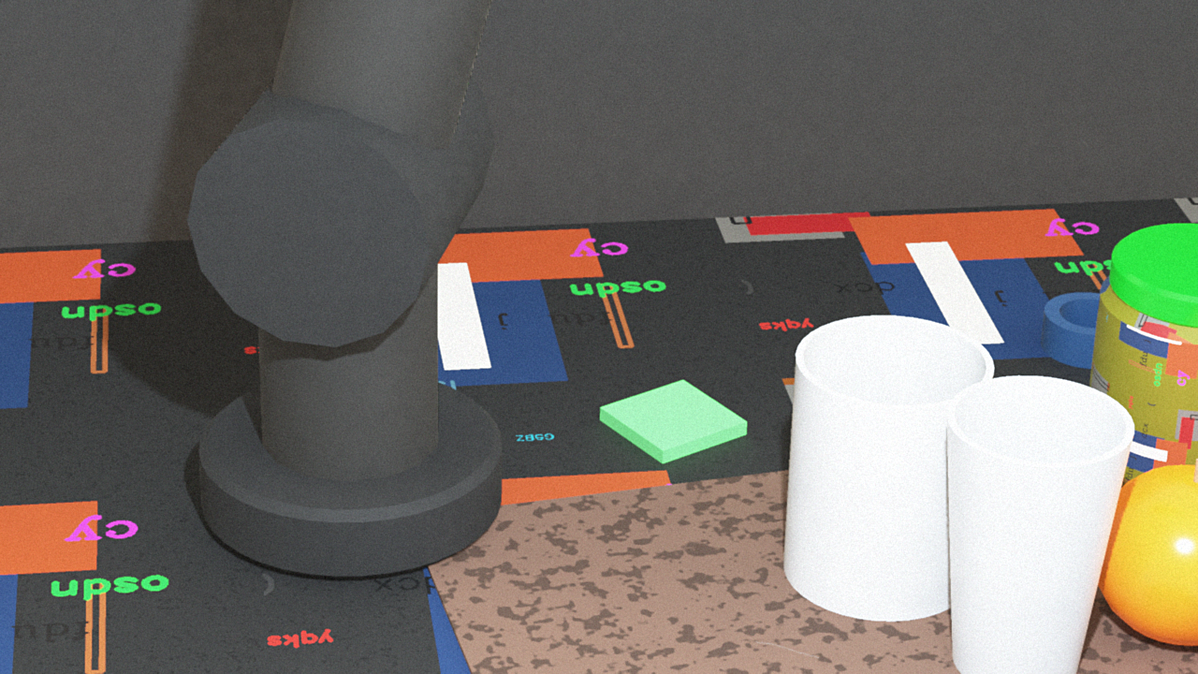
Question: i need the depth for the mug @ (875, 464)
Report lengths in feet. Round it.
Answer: It's 4 feet away.

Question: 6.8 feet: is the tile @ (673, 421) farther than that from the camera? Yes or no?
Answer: No.

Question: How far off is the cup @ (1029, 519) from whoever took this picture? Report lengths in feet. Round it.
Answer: 4 feet from the camera.

